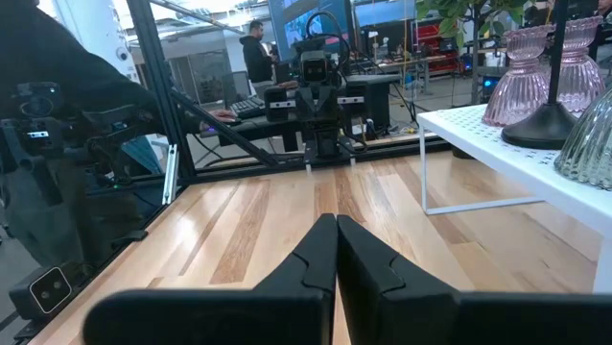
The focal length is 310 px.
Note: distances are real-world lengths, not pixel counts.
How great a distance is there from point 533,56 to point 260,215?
448mm

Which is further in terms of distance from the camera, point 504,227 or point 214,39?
point 214,39

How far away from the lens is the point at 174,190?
72.9 centimetres

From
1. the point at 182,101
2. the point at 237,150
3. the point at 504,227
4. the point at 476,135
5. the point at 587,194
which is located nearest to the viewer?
the point at 587,194

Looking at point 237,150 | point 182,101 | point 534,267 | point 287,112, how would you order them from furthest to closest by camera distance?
point 237,150, point 182,101, point 287,112, point 534,267

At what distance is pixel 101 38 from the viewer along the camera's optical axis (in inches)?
132.63

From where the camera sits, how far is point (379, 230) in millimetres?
461

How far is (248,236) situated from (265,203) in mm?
129

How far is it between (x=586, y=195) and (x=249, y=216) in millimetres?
486

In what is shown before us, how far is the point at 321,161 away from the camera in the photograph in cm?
76.9

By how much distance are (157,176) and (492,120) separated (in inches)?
31.42

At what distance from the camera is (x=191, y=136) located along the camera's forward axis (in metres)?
0.79

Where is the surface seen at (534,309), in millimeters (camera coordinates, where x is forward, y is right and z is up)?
(35, 26, -15)

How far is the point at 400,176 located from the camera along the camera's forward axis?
64.7 cm

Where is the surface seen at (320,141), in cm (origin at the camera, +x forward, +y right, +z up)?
(76.4, 3.6, 7.5)

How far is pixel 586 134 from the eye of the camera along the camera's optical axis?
17.8 cm

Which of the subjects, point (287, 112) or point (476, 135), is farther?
point (287, 112)

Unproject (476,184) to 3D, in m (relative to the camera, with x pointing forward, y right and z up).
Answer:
(0.554, 0.305, -0.022)

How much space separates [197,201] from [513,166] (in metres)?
0.61

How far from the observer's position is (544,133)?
24.2 centimetres

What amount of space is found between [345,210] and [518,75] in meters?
0.32

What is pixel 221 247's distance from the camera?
48.5 cm

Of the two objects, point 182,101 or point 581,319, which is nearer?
point 581,319
